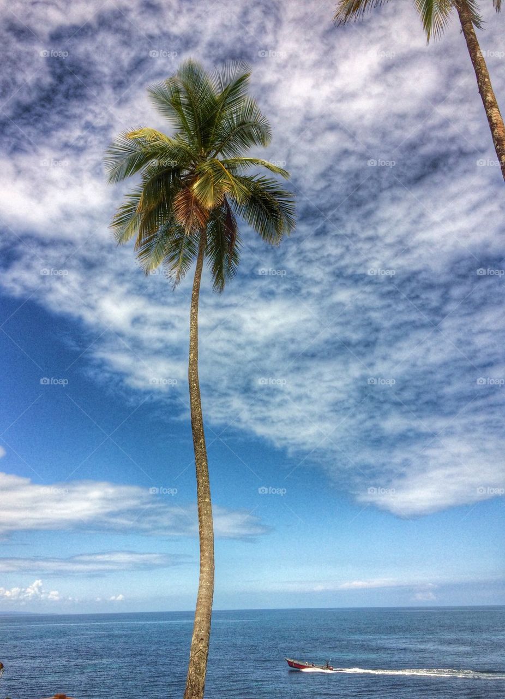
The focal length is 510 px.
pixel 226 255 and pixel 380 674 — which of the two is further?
pixel 380 674

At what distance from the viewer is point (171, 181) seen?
15016 mm

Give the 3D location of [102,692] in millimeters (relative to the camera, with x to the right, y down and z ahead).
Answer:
(-15188, 34593, 51438)

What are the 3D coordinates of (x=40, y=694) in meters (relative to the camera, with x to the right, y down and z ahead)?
(-19.90, 32.39, 47.78)

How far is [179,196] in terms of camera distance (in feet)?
45.1

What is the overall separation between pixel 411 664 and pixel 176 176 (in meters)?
73.1

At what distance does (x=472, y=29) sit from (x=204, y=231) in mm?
8357

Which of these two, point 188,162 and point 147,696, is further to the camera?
point 147,696

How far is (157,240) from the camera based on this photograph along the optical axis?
52.5ft

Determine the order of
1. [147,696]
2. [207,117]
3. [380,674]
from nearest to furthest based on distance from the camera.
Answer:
[207,117], [147,696], [380,674]

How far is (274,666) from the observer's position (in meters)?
69.9

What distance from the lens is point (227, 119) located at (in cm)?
1516

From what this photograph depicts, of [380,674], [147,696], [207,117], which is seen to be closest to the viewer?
[207,117]

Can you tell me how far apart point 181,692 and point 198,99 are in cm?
5509

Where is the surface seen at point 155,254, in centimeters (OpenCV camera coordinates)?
(-303, -298, 1595)

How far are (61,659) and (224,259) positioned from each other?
274 ft

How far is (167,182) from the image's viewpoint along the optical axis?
14945 mm

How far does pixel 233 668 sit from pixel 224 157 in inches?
2769

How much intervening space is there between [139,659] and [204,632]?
266 feet

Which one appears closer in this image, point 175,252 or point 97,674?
point 175,252

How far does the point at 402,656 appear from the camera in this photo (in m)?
75.2

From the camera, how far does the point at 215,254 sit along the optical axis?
16.5m

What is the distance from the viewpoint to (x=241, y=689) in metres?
52.3
